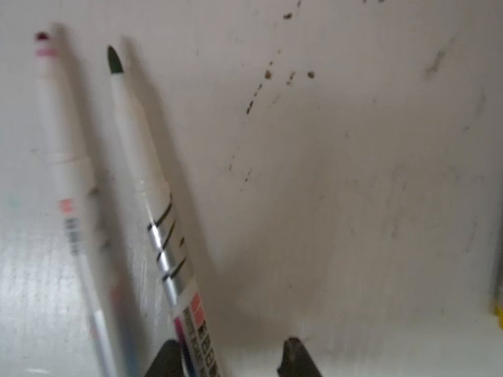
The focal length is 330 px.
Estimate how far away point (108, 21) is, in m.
0.089
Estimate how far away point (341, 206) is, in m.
0.102
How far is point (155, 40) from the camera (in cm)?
9.1
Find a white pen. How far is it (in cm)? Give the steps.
Position in the image: (69, 160)
Opposite edges: (65, 230), (102, 220)
Apparent size = √((102 - 65)² + (230 - 220)²) = 38 px
Real size ≈ 1.1 cm
Depth = focal length · real size / apparent size = 330 · 1.1 / 38 = 9.6 cm
